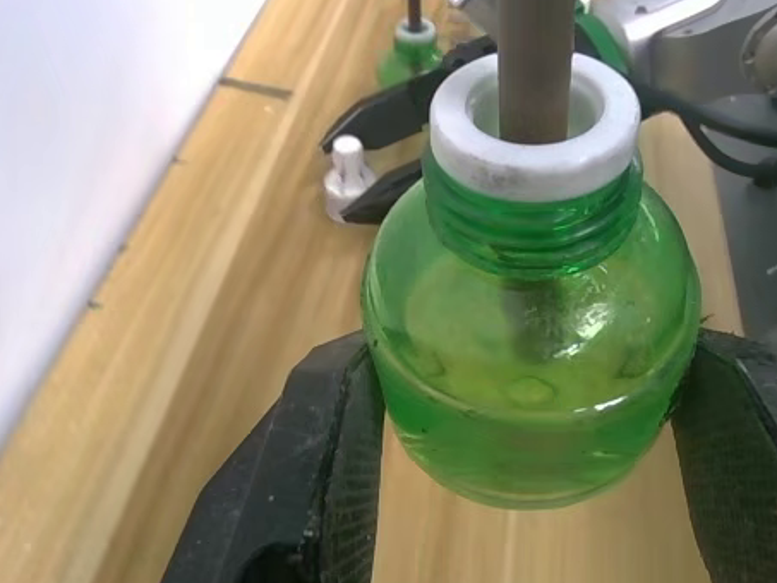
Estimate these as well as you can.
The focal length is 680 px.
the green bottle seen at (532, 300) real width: 4 cm
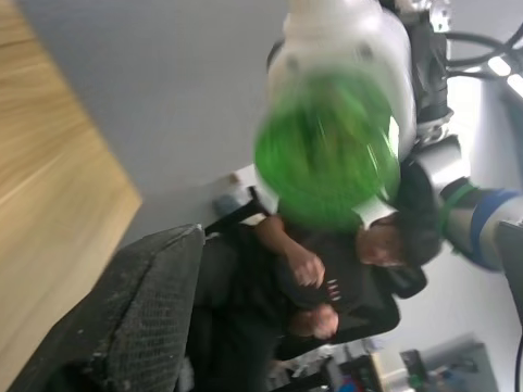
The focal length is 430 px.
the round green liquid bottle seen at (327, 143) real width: 5 cm
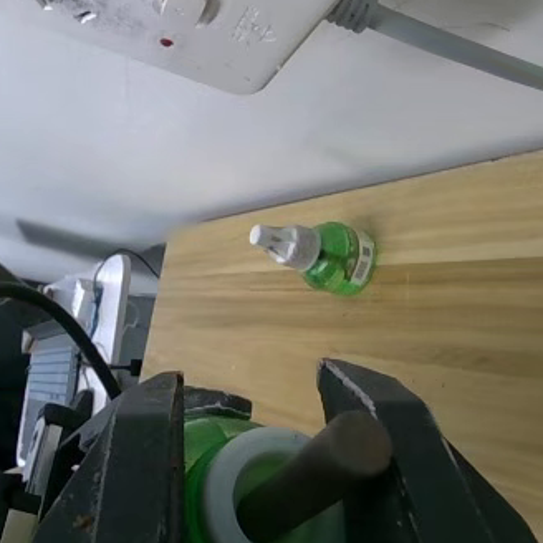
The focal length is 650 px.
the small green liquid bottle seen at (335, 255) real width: 4 cm
